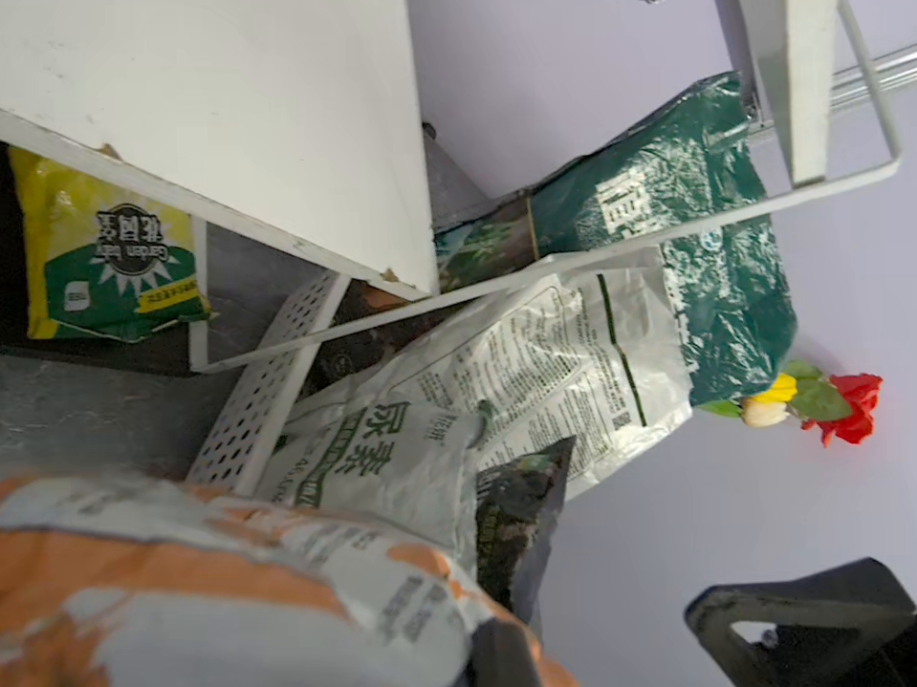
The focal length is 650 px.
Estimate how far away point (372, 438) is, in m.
0.287
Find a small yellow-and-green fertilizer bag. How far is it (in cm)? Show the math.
Location: (111, 252)
Edges: (26, 249), (192, 232)
Apparent size = sqrt((192 - 26)**2 + (249 - 232)**2) = 167 px
Actual size ~ 8.8 cm
Distance = focal length * actual size / apparent size = 650 * 8.8 / 167 = 34.3 cm
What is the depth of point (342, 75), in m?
0.285
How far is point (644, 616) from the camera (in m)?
0.717
